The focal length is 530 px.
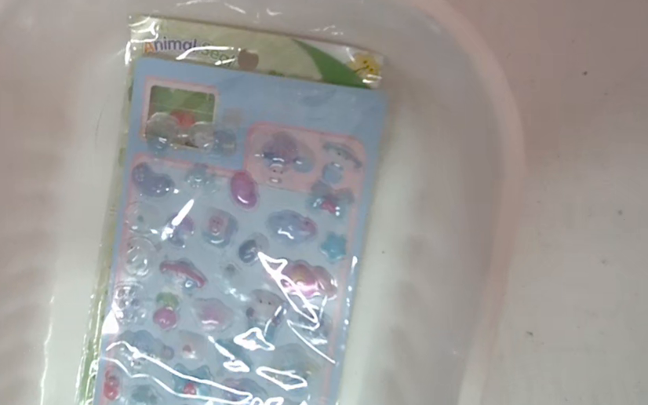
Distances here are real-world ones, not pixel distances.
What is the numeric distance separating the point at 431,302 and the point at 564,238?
1.97 inches

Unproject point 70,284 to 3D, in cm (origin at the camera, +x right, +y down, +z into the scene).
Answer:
(-11.0, 3.4, 21.5)

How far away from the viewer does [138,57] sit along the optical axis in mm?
208

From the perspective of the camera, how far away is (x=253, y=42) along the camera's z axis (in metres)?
0.21

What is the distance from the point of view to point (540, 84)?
21.3 centimetres

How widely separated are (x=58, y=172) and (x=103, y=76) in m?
0.04

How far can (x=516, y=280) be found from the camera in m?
0.22

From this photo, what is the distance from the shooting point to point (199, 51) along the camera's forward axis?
8.20 inches

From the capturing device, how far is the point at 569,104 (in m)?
0.21

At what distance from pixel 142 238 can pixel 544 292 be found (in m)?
0.15

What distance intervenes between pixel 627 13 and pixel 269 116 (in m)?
0.13

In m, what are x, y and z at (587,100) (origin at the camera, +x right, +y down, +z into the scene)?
(0.089, -0.035, 0.213)

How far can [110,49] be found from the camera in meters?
0.21

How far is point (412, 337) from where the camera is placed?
219mm

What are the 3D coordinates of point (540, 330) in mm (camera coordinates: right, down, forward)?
(73, 41, 220)

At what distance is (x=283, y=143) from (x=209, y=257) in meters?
0.05

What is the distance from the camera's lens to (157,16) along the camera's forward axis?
20.5 cm

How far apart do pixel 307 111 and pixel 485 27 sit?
0.229ft
